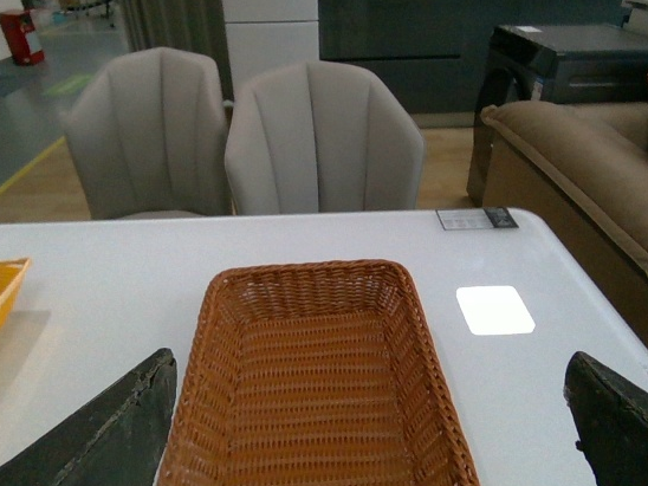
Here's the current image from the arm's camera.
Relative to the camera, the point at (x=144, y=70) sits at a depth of 133.7 cm.
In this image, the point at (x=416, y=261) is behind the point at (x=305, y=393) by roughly 23.7 cm.
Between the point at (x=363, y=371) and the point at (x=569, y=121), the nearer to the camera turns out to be the point at (x=363, y=371).
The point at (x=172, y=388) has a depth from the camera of 9.7 cm.
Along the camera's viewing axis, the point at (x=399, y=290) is 55.3 cm out.
